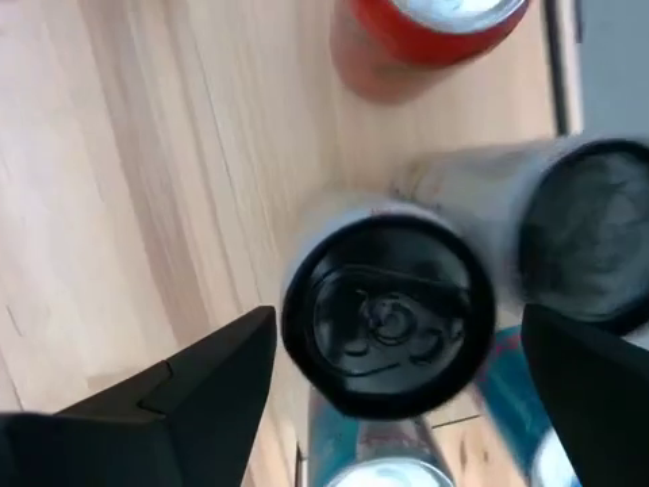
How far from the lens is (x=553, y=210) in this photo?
110 millimetres

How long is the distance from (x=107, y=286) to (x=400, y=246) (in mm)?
260

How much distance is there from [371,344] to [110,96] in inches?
10.10

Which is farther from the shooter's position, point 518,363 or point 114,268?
point 114,268

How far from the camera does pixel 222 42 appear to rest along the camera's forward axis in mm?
243

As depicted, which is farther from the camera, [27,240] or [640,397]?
[27,240]

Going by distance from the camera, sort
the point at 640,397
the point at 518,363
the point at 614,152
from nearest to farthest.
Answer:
the point at 640,397 < the point at 614,152 < the point at 518,363

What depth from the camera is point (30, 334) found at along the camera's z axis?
0.314m

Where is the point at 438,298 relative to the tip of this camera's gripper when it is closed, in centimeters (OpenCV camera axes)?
(1.0, -0.5, 0.4)

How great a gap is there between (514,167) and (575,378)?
61 mm

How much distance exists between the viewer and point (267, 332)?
0.098m

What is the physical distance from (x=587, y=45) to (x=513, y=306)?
127.9 centimetres

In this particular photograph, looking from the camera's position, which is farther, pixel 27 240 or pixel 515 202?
pixel 27 240

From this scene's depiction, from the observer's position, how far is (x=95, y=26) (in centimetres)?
28.0

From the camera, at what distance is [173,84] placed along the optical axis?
288 mm

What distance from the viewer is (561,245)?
11.1 centimetres

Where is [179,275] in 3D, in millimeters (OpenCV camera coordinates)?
(-99, 22, 310)

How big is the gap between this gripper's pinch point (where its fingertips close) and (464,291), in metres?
0.018

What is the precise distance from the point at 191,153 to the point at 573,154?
9.60 inches

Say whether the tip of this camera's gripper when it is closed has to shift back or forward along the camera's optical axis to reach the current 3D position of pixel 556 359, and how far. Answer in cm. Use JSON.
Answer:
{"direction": "back", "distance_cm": 2.1}

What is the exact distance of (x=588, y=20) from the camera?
1073mm

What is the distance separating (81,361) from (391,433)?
253 millimetres

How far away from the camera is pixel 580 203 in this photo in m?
0.110

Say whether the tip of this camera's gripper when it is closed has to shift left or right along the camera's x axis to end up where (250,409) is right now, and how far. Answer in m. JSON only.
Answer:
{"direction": "left", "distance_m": 0.035}

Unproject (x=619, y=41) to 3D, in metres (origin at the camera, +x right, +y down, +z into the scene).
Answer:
(0.779, -0.534, 1.084)

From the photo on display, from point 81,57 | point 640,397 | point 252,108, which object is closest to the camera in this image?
point 640,397

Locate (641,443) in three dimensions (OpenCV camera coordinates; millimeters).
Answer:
(49, 31, 63)
